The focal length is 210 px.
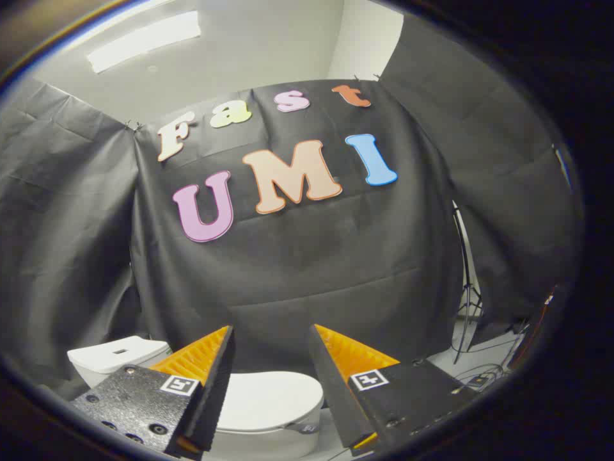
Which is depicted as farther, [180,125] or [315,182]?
[180,125]

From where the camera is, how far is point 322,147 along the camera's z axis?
0.886 m

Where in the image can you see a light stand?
(466, 291)

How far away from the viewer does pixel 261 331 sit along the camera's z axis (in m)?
0.638

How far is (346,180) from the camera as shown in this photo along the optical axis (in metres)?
0.831

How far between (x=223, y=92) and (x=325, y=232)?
1.335 meters

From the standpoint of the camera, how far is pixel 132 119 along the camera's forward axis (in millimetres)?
967

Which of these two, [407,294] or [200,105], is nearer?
[407,294]

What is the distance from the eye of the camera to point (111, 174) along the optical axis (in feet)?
2.152

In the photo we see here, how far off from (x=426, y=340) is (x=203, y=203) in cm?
119.7

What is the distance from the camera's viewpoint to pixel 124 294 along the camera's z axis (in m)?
0.510

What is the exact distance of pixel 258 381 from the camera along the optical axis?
42.2 cm

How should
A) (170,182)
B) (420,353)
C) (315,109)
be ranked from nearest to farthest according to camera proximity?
(420,353) < (170,182) < (315,109)

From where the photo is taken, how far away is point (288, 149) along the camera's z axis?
0.878 m

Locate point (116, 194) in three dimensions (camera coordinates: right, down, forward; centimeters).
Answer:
(-88.1, -20.6, 63.9)

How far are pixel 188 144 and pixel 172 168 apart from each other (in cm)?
18.7

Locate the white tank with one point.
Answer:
(114,355)

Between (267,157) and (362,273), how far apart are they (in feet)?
2.230

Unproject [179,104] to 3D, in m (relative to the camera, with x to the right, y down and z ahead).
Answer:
(-0.894, -1.119, 1.028)
